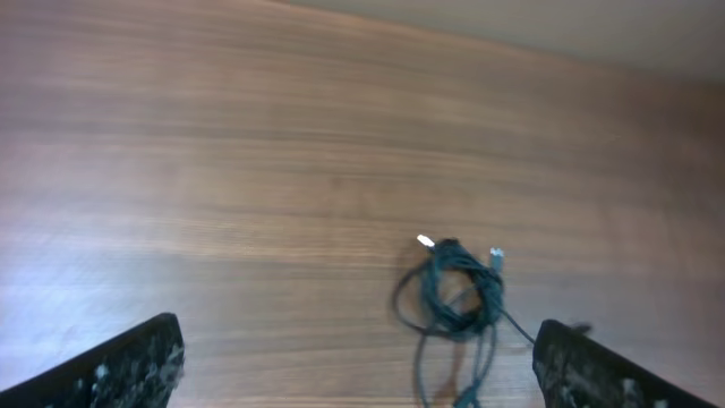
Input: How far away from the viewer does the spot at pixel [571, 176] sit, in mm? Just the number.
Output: 508
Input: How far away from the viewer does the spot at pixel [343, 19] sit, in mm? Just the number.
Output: 533
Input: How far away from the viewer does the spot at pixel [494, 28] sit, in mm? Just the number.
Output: 588
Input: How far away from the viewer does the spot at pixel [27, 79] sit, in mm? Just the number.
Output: 375
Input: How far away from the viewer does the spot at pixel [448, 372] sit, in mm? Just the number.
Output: 349
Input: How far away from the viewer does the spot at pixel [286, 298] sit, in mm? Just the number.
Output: 342
